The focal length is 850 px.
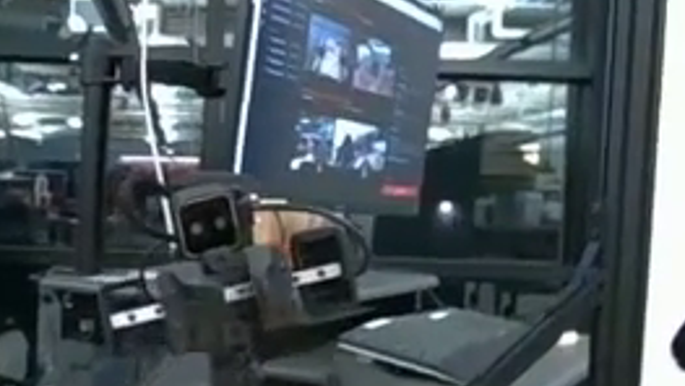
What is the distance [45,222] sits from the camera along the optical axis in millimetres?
3170

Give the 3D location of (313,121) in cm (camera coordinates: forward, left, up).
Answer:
(125.5, 4.8, 10.3)

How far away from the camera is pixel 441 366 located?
110.6 centimetres

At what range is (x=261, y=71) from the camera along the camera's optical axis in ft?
3.734

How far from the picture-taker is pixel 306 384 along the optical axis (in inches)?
43.66

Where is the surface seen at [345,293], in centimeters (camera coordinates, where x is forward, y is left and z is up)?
(65.1, 0.1, -7.7)

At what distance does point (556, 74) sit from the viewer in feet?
10.941

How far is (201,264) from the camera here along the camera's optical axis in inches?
24.60

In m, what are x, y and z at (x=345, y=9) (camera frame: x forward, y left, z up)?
(1.303, 0.003, 0.273)

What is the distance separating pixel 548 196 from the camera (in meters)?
3.361

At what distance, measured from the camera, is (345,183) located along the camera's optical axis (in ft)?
4.396

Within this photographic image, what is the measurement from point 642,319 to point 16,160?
110.21 inches

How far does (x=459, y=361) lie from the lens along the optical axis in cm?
113.9
